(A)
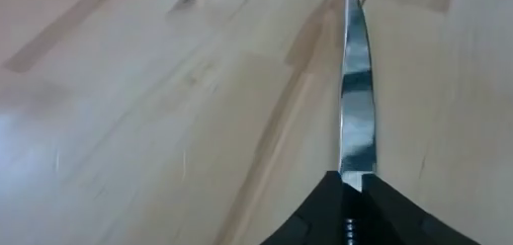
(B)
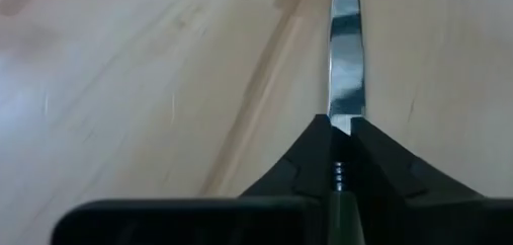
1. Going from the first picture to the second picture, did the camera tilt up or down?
down
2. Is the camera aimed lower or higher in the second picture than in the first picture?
lower
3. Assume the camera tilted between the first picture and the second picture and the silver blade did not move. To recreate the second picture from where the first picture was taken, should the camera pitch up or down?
down
